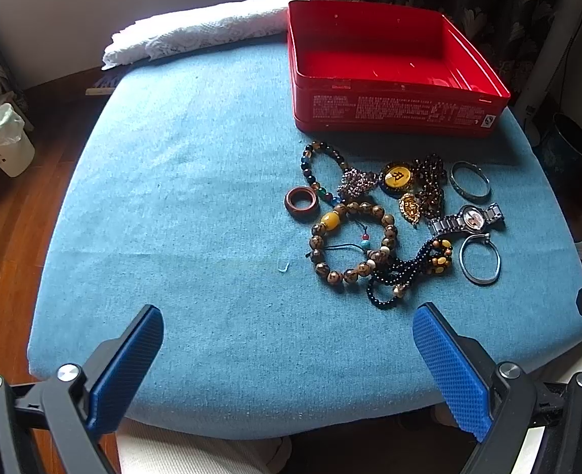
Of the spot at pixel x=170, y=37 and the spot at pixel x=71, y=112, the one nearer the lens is the spot at pixel x=170, y=37.
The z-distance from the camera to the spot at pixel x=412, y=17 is 371 millimeters.
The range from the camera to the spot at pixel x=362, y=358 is 210 millimeters.
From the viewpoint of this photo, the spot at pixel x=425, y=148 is 306 millimeters away.
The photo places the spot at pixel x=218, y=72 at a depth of 373 millimeters.
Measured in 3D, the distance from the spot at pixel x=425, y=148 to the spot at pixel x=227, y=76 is 266 millimeters.
